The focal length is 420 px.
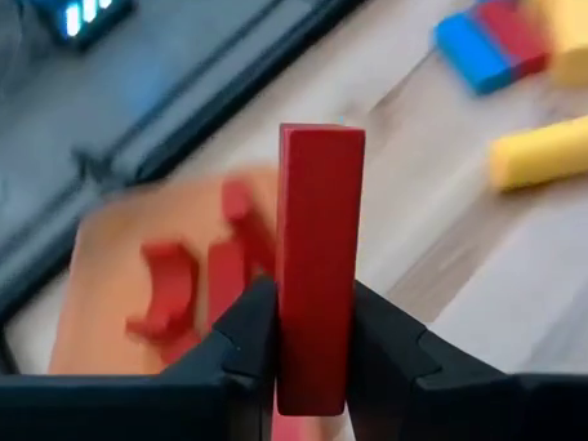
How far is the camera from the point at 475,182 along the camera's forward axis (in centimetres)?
26.8

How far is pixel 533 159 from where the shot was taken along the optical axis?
0.240m

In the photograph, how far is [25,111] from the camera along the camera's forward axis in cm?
208.4

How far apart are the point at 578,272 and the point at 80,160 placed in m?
0.359

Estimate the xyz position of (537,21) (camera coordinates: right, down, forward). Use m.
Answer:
(0.171, -0.141, 0.306)

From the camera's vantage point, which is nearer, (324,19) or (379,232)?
(379,232)

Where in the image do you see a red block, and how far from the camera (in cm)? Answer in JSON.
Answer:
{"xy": [320, 262], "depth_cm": 7.9}

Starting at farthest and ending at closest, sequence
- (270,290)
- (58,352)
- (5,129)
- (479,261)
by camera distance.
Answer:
(5,129) > (479,261) > (58,352) > (270,290)

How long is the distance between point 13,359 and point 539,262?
347 mm

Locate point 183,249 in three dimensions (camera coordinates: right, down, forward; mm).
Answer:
(-71, 19, 264)

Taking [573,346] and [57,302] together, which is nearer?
[573,346]

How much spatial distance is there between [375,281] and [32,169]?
2.006 metres

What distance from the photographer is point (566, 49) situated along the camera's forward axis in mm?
268

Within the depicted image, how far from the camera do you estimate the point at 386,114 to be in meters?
0.318

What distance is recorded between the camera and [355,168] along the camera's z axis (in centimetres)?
7.7

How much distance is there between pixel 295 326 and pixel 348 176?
0.030 m

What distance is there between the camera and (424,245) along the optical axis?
0.835ft

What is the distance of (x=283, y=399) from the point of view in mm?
83
